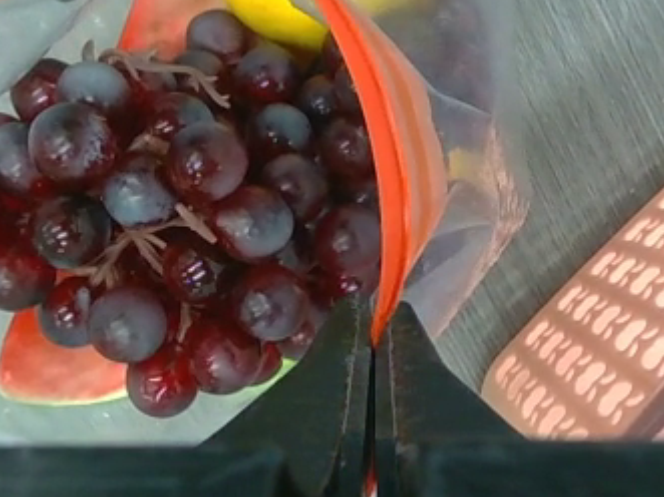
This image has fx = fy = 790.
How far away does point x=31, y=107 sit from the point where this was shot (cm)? 22
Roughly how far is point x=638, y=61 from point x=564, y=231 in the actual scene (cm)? 9
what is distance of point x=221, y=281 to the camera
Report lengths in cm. 21
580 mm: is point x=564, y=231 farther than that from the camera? No.
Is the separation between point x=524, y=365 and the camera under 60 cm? Yes.
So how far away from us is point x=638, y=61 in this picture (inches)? 14
